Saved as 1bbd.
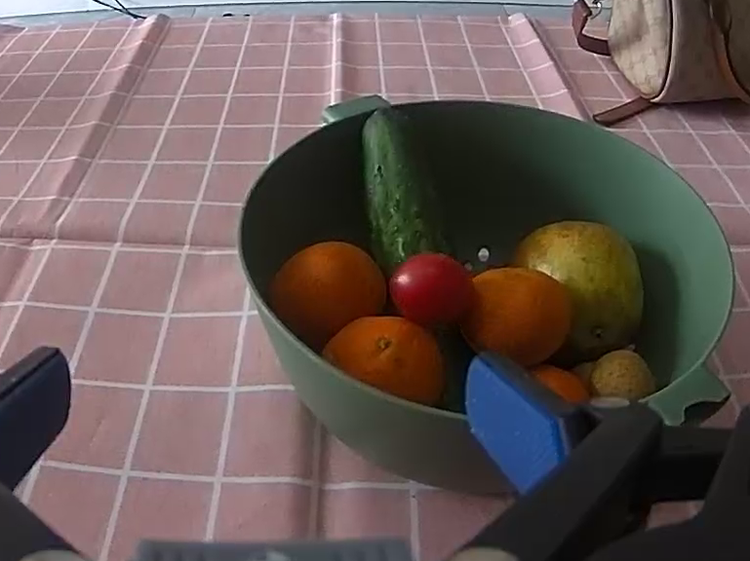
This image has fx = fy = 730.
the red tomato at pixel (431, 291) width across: 30 millimeters
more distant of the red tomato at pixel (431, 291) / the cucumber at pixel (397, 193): the cucumber
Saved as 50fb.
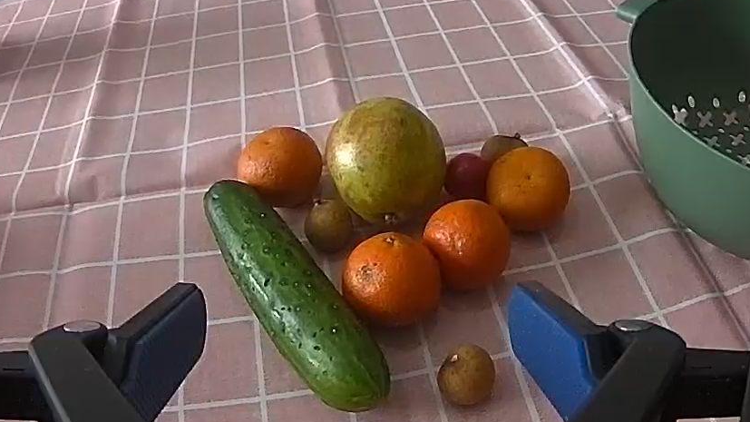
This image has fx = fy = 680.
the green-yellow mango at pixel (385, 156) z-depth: 325 millimeters
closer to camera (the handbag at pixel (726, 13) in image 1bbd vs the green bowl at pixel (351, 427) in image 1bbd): the green bowl
